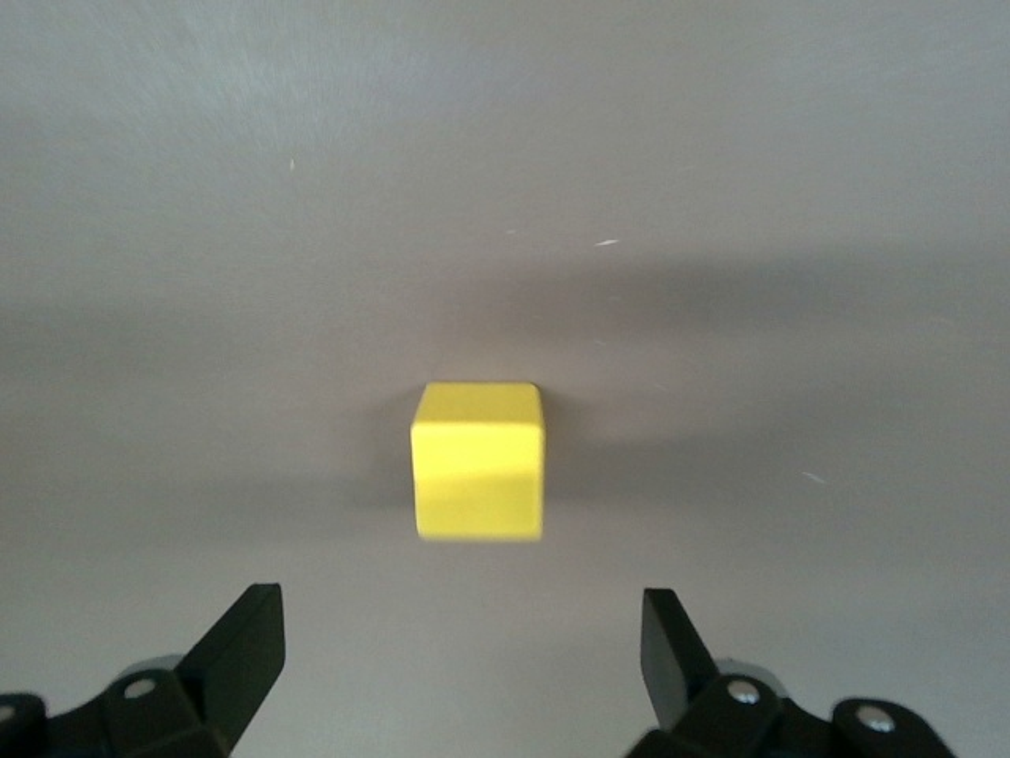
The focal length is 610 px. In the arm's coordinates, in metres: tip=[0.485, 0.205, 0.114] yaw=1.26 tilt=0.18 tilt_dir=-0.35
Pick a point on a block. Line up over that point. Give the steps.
Block: at (477, 458)
Spot straight below the gripper: (479, 486)
Offset right in the picture ≈ -0.001 m
Offset up in the picture ≈ 0.011 m
Picture right, in the arm's axes = (cos(yaw), sin(yaw)) = (cos(1.26), sin(1.26)) = (0.306, 0.952)
Picture up, in the arm's axes = (-sin(yaw), cos(yaw)) = (-0.952, 0.306)
Move = offset right × picture right + offset up × picture up = -0.001 × (0.306, 0.952) + 0.011 × (-0.952, 0.306) = (-0.011, 0.002) m
Target = tip + move = (0.485, 0.205) + (-0.011, 0.002) = (0.474, 0.207) m
Distance to move = √((-0.011)² + 0.002²) = 0.011 m
Lined up already (within 0.02 m)? 0.011 < 0.02, so yes
